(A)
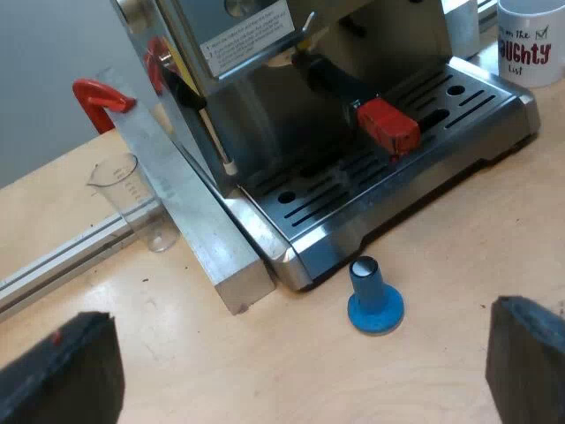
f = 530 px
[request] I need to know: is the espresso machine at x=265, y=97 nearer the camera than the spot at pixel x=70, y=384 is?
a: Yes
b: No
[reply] b
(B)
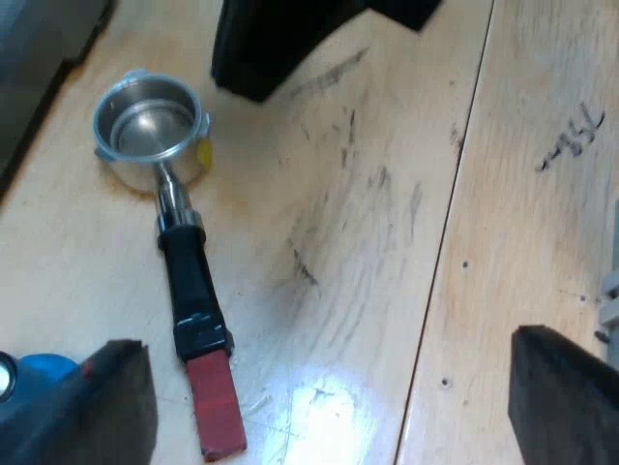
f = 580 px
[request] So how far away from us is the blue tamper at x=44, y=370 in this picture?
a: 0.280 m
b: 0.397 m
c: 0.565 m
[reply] a
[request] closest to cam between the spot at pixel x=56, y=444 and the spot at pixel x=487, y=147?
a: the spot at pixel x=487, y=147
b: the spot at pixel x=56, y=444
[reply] b
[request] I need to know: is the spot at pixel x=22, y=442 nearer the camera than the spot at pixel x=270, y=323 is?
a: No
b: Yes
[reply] b
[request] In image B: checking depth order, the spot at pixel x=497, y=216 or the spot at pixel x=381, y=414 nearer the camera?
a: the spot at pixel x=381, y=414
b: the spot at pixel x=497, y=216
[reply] a
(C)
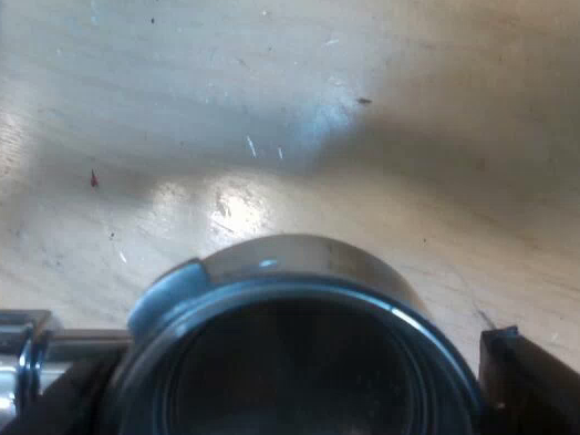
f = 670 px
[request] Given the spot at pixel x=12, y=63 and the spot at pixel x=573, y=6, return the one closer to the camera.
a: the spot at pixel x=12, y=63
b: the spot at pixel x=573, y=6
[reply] b
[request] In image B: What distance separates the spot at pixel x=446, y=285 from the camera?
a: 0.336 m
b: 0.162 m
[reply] a
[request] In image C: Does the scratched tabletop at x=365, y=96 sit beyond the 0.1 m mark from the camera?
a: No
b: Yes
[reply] b
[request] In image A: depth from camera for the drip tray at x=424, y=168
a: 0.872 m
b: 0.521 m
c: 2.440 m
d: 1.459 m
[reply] b
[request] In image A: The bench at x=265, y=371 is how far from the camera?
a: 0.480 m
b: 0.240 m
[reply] a
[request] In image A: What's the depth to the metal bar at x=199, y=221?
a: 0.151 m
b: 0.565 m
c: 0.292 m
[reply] b
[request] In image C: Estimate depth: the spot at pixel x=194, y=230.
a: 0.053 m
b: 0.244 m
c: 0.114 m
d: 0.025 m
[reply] b
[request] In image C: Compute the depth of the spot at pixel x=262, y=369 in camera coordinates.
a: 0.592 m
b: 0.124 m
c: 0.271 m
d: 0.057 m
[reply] b
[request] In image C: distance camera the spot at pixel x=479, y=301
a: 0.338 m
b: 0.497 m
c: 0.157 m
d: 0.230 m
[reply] d
